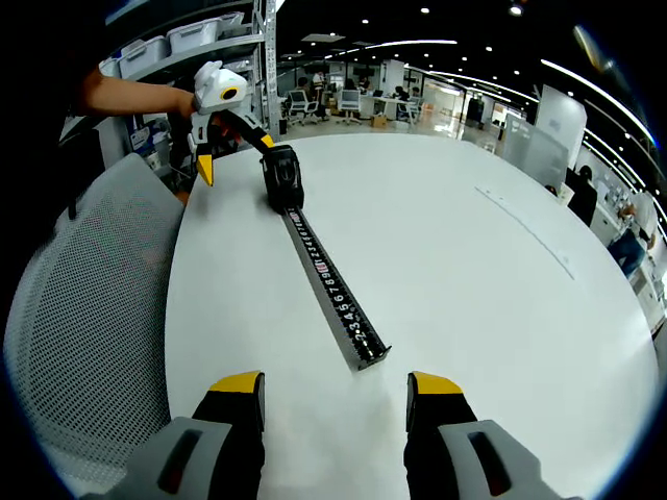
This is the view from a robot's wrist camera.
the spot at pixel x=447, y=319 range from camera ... 7 inches.
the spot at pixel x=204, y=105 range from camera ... 8 inches.
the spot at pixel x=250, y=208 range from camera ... 12 inches.
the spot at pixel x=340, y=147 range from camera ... 20 inches.
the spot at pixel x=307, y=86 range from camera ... 155 inches.
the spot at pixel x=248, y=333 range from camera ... 7 inches.
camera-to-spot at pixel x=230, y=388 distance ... 3 inches.
